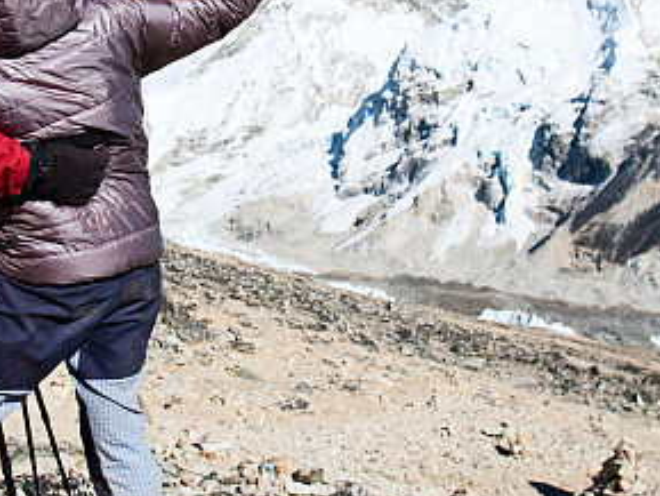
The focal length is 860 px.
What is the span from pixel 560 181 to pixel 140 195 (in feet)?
165

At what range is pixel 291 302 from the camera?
47.6 ft

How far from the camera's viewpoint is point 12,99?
7.43ft

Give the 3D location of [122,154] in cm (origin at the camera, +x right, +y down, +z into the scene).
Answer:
(-62, -28, 252)

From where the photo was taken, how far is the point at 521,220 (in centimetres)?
4969

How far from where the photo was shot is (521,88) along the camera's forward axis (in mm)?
56993

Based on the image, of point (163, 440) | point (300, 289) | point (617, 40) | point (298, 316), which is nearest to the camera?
point (163, 440)

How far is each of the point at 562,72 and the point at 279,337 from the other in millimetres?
49309

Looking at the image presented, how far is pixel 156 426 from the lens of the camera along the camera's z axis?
696cm

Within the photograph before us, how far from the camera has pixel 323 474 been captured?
6357 mm

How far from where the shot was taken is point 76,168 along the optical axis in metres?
2.32

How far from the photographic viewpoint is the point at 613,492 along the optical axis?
680cm

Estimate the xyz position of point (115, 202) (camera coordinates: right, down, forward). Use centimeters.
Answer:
(-63, -14, 251)

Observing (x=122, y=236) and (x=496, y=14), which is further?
(x=496, y=14)

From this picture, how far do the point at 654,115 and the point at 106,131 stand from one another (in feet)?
175

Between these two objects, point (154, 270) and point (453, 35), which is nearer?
point (154, 270)

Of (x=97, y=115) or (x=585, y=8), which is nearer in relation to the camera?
(x=97, y=115)

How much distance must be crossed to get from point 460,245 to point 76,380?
4797 cm

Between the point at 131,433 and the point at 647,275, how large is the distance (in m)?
44.1

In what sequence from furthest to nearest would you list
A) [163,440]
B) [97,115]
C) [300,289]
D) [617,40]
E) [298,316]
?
[617,40] > [300,289] > [298,316] > [163,440] > [97,115]

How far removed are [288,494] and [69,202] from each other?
362 cm

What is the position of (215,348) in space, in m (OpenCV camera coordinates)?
(-1.29, 1.08, 9.84)

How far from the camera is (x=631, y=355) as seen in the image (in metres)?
22.2
